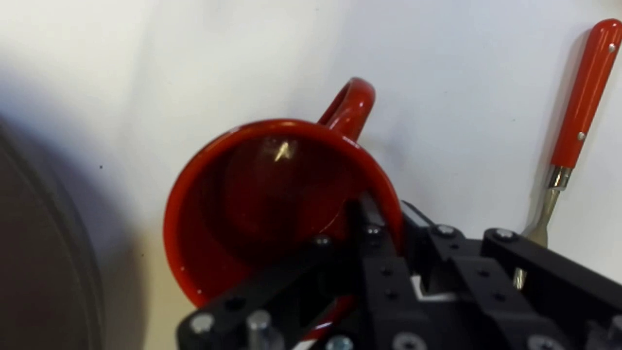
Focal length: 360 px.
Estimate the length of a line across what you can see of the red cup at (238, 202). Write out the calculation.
Actual size ≈ 8.7 cm
Opposite edges: (163, 224), (377, 164)
Size in the image = √((377 - 163)² + (224 - 164)²) = 222 px
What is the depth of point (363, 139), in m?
0.22
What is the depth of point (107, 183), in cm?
21.3
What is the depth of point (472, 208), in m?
0.23
